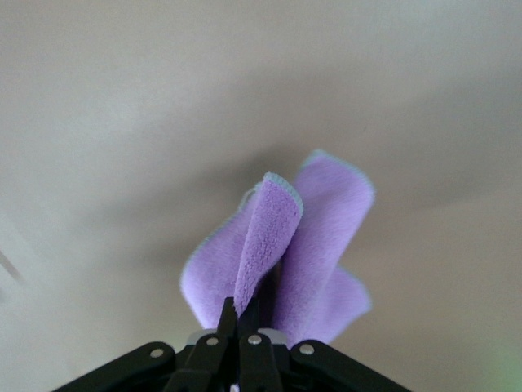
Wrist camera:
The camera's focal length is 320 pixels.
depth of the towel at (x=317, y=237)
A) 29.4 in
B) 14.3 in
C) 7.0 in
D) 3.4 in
C)

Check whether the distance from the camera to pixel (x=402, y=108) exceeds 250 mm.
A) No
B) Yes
B)

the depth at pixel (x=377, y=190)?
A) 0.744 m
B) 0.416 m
B)

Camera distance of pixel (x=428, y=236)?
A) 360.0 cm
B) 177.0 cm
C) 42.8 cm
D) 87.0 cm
C)

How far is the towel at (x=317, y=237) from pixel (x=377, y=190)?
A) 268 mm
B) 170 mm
A)

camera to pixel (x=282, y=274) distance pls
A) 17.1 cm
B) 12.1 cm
A)

